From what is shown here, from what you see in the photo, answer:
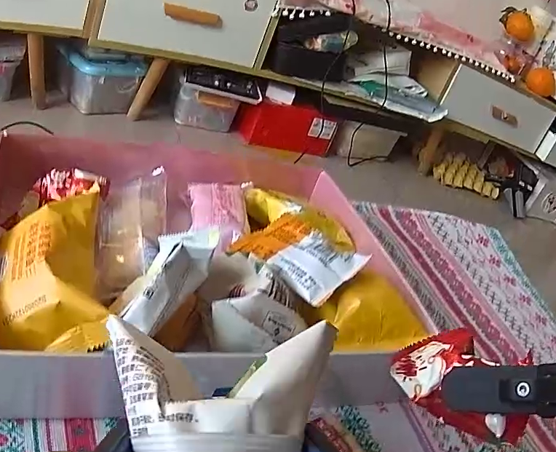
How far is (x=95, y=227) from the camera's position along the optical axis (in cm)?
28.6

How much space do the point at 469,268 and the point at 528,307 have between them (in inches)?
2.90

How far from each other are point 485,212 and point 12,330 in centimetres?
163.3

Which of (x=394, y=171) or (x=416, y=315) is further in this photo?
(x=394, y=171)

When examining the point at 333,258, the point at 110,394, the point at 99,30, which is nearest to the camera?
the point at 110,394

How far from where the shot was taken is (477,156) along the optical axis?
1698 mm

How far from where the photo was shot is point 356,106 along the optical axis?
1.384m

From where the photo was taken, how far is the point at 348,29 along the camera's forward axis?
1225mm

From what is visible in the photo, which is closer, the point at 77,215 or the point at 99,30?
the point at 77,215

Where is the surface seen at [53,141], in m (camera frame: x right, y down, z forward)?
(-0.150, -0.061, 0.344)

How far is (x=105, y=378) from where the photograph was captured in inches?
8.44

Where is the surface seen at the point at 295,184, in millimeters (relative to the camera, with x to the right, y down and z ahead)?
(14, -33, 437)

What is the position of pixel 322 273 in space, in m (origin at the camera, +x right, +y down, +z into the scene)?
(0.024, 0.025, 0.294)

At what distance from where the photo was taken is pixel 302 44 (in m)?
1.241

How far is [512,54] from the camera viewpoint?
5.403ft

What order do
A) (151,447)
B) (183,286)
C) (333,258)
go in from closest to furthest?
(151,447)
(183,286)
(333,258)

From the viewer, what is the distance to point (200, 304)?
0.259 m

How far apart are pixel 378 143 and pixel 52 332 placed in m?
1.387

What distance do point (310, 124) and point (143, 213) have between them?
1093 millimetres

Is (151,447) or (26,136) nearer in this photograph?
(151,447)

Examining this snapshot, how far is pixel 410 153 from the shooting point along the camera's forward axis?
1.716 metres

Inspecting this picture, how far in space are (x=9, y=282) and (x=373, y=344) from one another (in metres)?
0.192

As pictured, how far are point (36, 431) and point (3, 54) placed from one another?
1082mm
